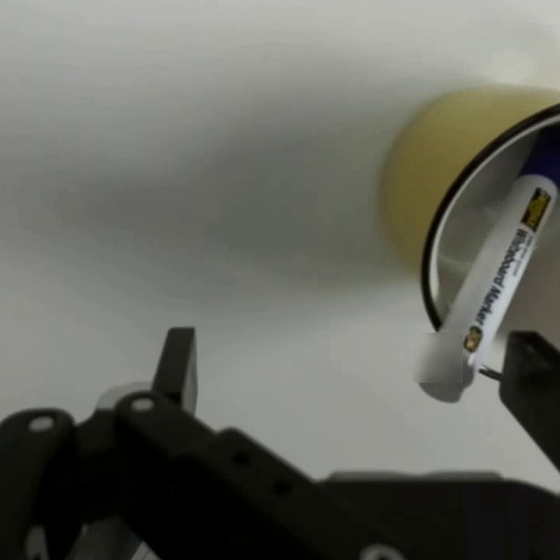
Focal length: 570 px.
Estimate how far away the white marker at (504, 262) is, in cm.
16.6
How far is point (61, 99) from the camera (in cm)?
23.7
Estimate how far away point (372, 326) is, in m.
0.287
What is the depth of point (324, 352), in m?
0.294
